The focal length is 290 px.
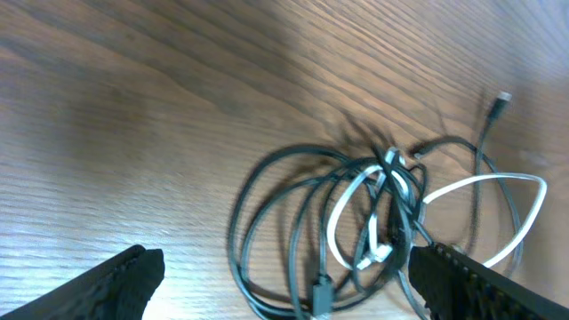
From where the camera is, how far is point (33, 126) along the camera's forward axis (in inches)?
5.14

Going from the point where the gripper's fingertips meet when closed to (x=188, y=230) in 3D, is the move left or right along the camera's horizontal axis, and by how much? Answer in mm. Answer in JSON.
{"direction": "left", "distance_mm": 56}

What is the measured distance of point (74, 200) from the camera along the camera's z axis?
0.139 m

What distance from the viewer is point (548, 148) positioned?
40.6cm

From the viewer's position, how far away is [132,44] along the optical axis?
14.9cm

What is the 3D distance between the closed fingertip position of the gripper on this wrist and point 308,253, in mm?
120

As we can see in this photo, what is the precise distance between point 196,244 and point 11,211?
0.281 ft

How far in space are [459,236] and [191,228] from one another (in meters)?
0.278

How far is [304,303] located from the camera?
20.8cm

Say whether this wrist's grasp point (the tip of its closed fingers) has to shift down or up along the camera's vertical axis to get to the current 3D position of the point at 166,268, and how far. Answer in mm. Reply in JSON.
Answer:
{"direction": "down", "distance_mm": 27}

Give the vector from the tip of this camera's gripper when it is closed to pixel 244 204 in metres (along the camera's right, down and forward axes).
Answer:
(-0.026, -0.005, 0.088)

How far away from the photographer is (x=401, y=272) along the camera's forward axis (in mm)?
247

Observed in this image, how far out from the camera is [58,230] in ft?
0.448

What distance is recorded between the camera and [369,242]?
234mm

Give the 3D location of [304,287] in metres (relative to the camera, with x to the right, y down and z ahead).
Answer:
(0.013, 0.092, 0.208)

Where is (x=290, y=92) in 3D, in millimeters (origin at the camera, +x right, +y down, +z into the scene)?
(2, -46, 196)

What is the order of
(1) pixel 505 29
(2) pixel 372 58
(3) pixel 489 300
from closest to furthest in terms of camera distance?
(3) pixel 489 300 < (2) pixel 372 58 < (1) pixel 505 29

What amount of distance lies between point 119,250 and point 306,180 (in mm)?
119

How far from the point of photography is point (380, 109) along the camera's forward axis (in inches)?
9.42

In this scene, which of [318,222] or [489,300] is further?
[318,222]

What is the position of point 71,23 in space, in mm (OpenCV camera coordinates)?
(-103, -65, 136)

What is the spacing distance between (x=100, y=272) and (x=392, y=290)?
247mm

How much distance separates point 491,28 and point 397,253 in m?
0.275

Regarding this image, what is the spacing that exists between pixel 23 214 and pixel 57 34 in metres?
0.085

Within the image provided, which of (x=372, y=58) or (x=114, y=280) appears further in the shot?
(x=372, y=58)

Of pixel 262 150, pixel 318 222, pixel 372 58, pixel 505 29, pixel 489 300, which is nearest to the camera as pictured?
pixel 489 300

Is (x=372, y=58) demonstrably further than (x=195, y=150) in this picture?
Yes
